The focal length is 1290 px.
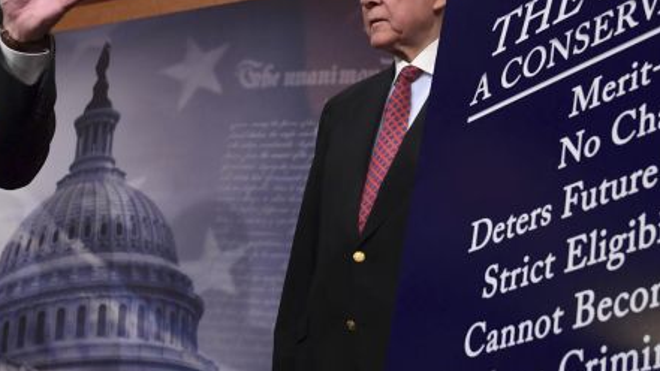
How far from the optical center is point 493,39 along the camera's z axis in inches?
60.2

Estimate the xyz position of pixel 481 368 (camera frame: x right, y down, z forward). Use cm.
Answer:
(15, 18, 129)

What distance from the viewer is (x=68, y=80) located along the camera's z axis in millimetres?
3928

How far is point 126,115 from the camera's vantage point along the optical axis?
150 inches

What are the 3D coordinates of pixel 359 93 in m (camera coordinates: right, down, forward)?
(0.06, -0.18, 2.55)

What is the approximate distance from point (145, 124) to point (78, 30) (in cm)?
45

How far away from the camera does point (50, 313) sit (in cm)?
357

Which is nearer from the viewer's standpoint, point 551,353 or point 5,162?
point 551,353

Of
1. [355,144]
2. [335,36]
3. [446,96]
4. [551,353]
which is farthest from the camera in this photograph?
[335,36]

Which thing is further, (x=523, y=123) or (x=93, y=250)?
(x=93, y=250)

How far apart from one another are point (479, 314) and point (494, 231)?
0.31 feet

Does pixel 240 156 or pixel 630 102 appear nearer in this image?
pixel 630 102

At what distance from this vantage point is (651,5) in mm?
1316

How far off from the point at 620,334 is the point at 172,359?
2.38 metres

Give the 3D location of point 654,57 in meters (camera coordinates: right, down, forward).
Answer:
(0.33, -0.13, 1.29)

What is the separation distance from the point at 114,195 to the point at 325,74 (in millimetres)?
695

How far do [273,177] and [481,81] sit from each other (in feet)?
6.66

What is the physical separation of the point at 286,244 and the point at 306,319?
111 cm

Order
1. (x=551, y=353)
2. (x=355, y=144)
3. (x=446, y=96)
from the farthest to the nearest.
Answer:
(x=355, y=144)
(x=446, y=96)
(x=551, y=353)

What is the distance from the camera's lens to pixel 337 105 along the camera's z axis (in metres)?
2.59

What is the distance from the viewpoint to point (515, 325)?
1.27 meters

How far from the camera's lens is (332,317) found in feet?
7.29

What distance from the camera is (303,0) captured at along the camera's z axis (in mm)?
3684
